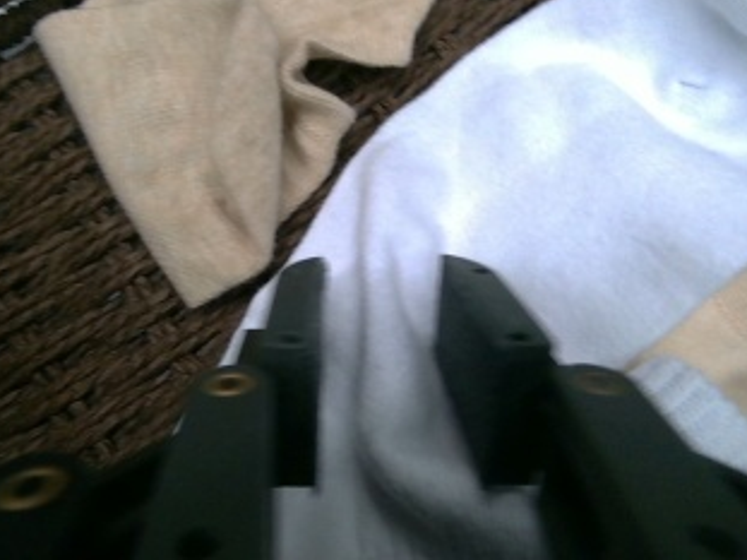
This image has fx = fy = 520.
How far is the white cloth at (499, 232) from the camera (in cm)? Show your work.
Real size ~ 6.9 cm
Opposite edges: (379, 132), (641, 350)
Size in the image = sqrt((641 - 379)**2 + (350 - 132)**2) = 341 px
Distance = focal length * real size / size in the image = 520 * 6.9 / 341 = 10.5 cm
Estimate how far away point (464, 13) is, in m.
0.140
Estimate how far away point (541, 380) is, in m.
0.073
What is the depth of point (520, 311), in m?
0.080
